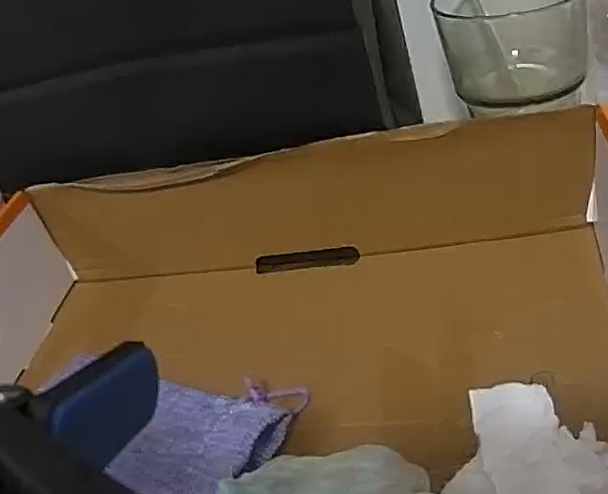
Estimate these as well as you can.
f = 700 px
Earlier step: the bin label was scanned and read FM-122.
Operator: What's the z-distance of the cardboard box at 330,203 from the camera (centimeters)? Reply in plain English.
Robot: Looking through the camera, the cardboard box at 330,203 is about 35.5 cm away.
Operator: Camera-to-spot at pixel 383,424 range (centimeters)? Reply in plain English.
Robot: The distance between the lens and the spot at pixel 383,424 is 27.9 cm.
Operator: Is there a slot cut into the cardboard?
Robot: Yes, there is.
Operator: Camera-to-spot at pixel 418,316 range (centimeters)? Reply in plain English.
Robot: The z-distance from the camera to the spot at pixel 418,316 is 32.6 cm.
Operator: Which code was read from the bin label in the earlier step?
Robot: The bin label read FM-122.
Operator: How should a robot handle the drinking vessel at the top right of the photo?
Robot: Grip it gently and keep it upright, since it looks like glass and has something sticking out of it.
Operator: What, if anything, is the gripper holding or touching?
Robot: The gripper doesn't appear to be holding anything, though its blue finger is over the purple fabric.
